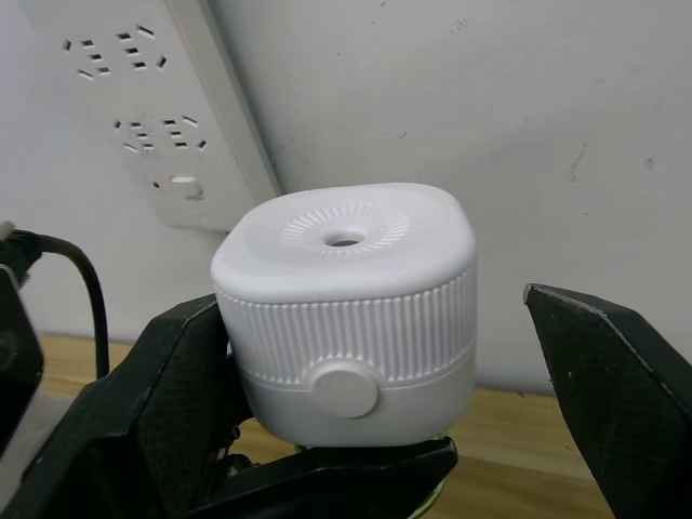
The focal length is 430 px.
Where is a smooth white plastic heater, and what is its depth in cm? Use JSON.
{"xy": [344, 283], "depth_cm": 6.9}
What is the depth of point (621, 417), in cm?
6.8
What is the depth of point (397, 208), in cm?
9.5
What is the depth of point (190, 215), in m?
0.276
